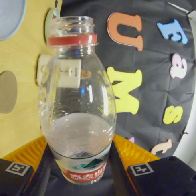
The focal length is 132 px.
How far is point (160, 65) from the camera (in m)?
0.935
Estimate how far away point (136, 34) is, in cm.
89.0
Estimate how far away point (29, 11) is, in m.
0.321
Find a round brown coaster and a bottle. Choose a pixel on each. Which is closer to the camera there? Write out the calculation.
Round brown coaster: at (5, 91), depth ~ 26.7 cm
Bottle: at (77, 101), depth ~ 8.3 cm
Compare the depths: 8.3 < 26.7
Answer: bottle
